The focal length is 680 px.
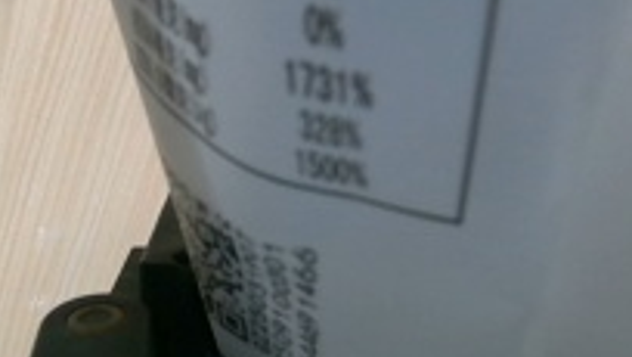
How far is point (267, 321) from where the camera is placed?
0.07 m

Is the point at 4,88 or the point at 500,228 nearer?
the point at 500,228

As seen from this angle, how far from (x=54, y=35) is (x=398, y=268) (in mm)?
225

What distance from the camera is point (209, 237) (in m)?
0.07

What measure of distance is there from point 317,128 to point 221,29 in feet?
0.03

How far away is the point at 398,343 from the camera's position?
0.210 ft

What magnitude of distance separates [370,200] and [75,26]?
0.764 feet

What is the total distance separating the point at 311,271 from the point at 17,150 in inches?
8.94

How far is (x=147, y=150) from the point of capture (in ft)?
1.19

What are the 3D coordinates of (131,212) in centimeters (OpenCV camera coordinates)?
(-10.5, 1.9, 37.9)

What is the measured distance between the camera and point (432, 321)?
6.1 cm

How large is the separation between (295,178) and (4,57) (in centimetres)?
20.5

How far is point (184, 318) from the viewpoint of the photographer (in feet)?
0.27

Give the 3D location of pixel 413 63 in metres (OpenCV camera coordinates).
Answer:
(0.007, -0.008, 0.046)

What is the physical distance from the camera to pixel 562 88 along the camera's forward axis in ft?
0.15

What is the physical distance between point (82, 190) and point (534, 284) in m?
0.29

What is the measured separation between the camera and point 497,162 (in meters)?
0.05

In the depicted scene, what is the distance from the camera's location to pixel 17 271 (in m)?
0.29

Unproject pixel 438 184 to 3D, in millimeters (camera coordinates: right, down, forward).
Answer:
(9, 0, 52)

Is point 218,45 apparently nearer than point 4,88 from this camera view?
Yes
